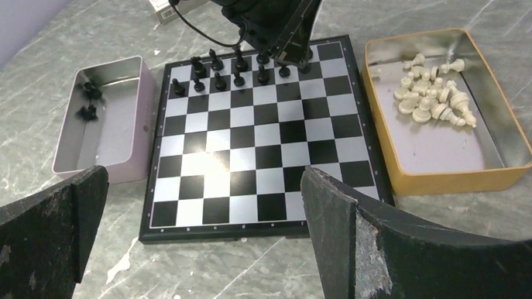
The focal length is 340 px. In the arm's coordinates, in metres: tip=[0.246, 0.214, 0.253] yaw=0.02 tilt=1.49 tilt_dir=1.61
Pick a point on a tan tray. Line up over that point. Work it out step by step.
Tan tray: at (444, 158)
Spot straight below the gripper: (268, 285)
Error right in the picture ≈ 0.204 m
Error up in the picture ≈ 0.119 m
Picture right, in the arm's axes = (cos(yaw), sin(yaw)) = (cos(0.02), sin(0.02)) = (1.000, 0.020)
Picture up, in the arm's axes = (-sin(yaw), cos(yaw)) = (-0.020, 1.000)
Move = error right × picture right + error up × picture up = 0.204 × (1.000, 0.020) + 0.119 × (-0.020, 1.000) = (0.202, 0.123) m
New position = tip + move = (0.246, 0.214) + (0.202, 0.123) = (0.448, 0.337) m
Length of the move = √(0.202² + 0.123²) = 0.237 m
Lined up before the move (within 0.02 m)? 0.237 ≥ 0.02, so no
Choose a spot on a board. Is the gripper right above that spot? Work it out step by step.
Board: at (241, 135)
Spot straight below the gripper: (268, 285)
Error right in the picture ≈ -0.018 m
Error up in the picture ≈ 0.176 m
Picture right, in the arm's axes = (cos(yaw), sin(yaw)) = (cos(0.02), sin(0.02)) = (1.000, 0.020)
Picture up, in the arm's axes = (-sin(yaw), cos(yaw)) = (-0.020, 1.000)
Move = error right × picture right + error up × picture up = -0.018 × (1.000, 0.020) + 0.176 × (-0.020, 1.000) = (-0.022, 0.176) m
New position = tip + move = (0.246, 0.214) + (-0.022, 0.176) = (0.224, 0.390) m
Length of the move = √((-0.022)² + 0.176²) = 0.177 m
Lined up (within 0.02 m)? 0.177 ≥ 0.02, so no
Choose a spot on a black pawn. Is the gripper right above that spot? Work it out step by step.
Black pawn: at (180, 90)
Spot straight below the gripper: (268, 285)
Error right in the picture ≈ -0.106 m
Error up in the picture ≈ 0.267 m
Picture right, in the arm's axes = (cos(yaw), sin(yaw)) = (cos(0.02), sin(0.02)) = (1.000, 0.020)
Picture up, in the arm's axes = (-sin(yaw), cos(yaw)) = (-0.020, 1.000)
Move = error right × picture right + error up × picture up = -0.106 × (1.000, 0.020) + 0.267 × (-0.020, 1.000) = (-0.111, 0.265) m
New position = tip + move = (0.246, 0.214) + (-0.111, 0.265) = (0.135, 0.479) m
Length of the move = √((-0.111)² + 0.265²) = 0.287 m
Lined up (within 0.02 m)? 0.287 ≥ 0.02, so no
